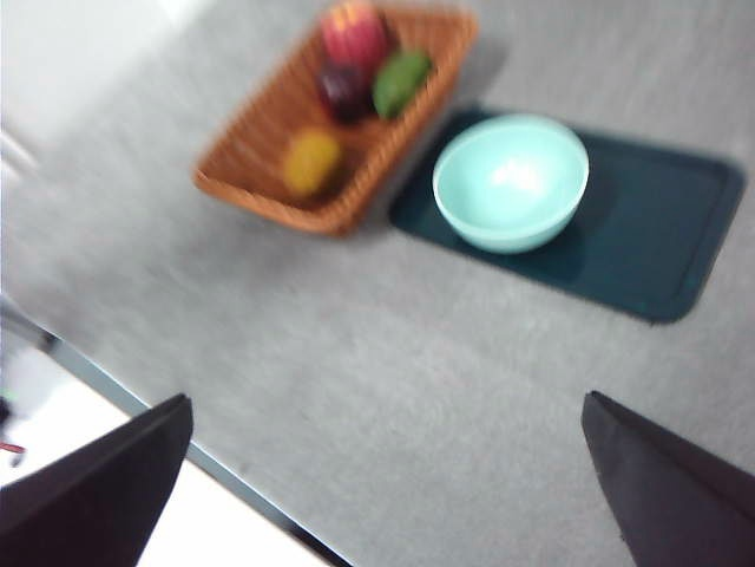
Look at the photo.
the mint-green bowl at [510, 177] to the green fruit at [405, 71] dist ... 15.2 cm
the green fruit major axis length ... 7.3 cm
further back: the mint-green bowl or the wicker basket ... the wicker basket
